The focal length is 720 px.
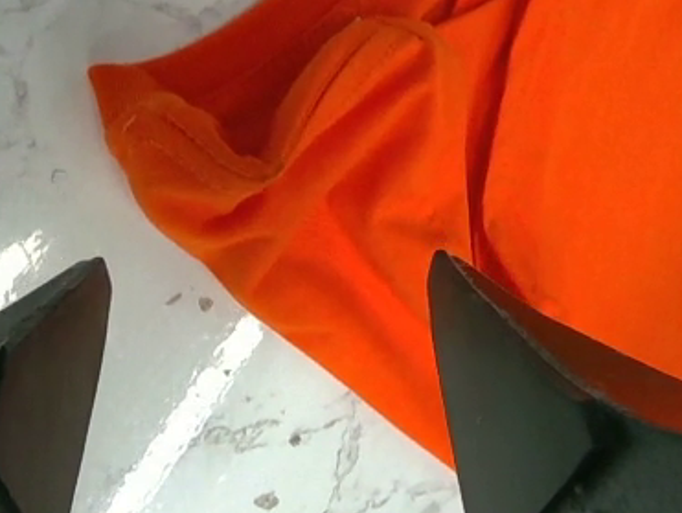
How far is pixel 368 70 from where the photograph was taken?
0.207m

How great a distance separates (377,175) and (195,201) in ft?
0.219

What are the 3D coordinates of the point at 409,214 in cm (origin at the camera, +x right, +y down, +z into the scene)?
(2.2, -1.4, 23.8)

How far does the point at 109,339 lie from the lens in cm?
21.6

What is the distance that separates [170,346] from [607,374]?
0.537 ft

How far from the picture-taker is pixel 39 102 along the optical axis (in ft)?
0.604

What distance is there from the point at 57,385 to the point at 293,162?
0.102 metres

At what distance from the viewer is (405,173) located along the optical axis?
0.751 feet

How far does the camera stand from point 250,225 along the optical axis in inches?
7.80

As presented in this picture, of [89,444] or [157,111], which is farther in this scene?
[89,444]

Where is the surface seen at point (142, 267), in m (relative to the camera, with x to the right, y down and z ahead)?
(-0.061, 0.003, 0.216)

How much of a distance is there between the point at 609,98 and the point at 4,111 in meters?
0.254

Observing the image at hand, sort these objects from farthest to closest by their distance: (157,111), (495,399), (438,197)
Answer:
(438,197)
(157,111)
(495,399)

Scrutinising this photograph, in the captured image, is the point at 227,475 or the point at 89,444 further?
the point at 227,475

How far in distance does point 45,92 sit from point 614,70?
245 millimetres

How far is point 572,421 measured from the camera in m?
0.081

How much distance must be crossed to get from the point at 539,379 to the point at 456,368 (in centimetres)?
4.0

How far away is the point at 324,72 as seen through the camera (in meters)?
0.201

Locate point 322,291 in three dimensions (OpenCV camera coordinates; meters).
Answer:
(-0.007, 0.011, 0.242)

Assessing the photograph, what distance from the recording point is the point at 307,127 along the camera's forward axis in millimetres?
196

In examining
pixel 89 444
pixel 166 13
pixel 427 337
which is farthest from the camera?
pixel 427 337

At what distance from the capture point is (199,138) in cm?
17.4

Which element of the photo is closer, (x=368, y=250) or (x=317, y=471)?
(x=368, y=250)
